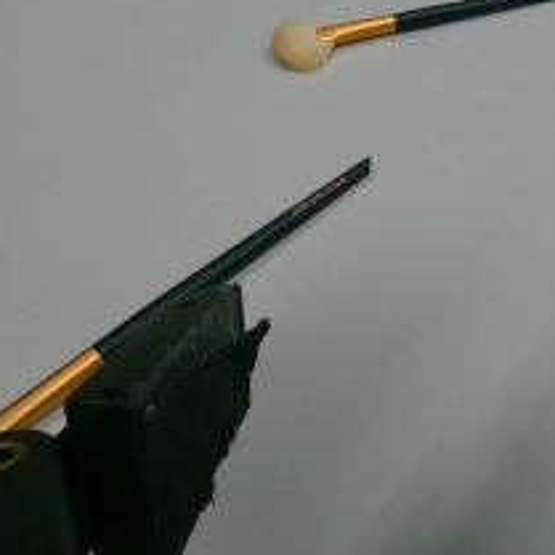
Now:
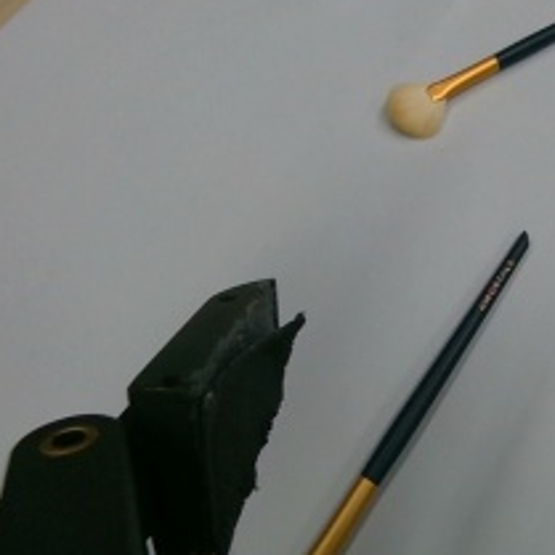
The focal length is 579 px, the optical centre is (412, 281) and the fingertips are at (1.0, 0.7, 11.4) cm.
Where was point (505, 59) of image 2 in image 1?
[404, 21]
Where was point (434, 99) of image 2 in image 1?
[322, 39]
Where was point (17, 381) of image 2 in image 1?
out of view
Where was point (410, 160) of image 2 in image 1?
[285, 90]
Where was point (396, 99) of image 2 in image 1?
[284, 31]
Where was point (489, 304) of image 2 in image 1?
[308, 211]
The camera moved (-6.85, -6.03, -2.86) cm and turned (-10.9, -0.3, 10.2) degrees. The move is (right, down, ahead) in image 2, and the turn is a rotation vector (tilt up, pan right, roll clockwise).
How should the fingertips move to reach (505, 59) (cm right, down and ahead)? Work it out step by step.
Same point in image 1: (404, 21)
Lens distortion: small
Without the rotation = (404, 21) rotated by (10.9, 0.3, -10.2) degrees = (345, -119)
Parallax in y = -119 − 59 = -178 px
Pixels from centre = -119 − 281 = -400 px
Depth = (focal length × move down − pixels from centre × move ahead) ÷ parallax = (579 × (-6.03) − (-400) × (-2.86)) ÷ (-178) = (-3491.37 − 1144) ÷ (-178) = -4635.37 ÷ (-178) = 26.0 cm
Right of the camera = (x − centre x) × depth ÷ focal length = (505 − 412) × 26.0 ÷ 579 = 4.2 cm
Down from the camera = (y − centre y) × depth ÷ focal length = (59 − 281) × 26.0 ÷ 579 = -10.0 cm
Offset = (right, down, depth) − fingertips = (4.2, -10.0, 26.0) − (1.0, 0.7, 11.4) = (3.2, -10.7, 14.6) cm
Between the fingers? no
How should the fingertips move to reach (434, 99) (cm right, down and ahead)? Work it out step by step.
Same point in image 1: (322, 39)
Lens distortion: small
Without the rotation = (322, 39) rotated by (10.9, 0.3, -10.2) degrees = (260, -80)
Parallax in y = -80 − 99 = -179 px
Pixels from centre = -80 − 281 = -361 px
Depth = (focal length × move down − pixels from centre × move ahead) ÷ parallax = (579 × (-6.03) − (-361) × (-2.86)) ÷ (-179) = (-3491.37 − 1032.46) ÷ (-179) = -4523.83 ÷ (-179) = 25.3 cm
Right of the camera = (x − centre x) × depth ÷ focal length = (434 − 412) × 25.3 ÷ 579 = 1.0 cm
Down from the camera = (y − centre y) × depth ÷ focal length = (99 − 281) × 25.3 ÷ 579 = -8.0 cm
Offset = (right, down, depth) − fingertips = (1.0, -8.0, 25.3) − (1.0, 0.7, 11.4) = (0.0, -8.7, 13.9) cm
Between the fingers? no
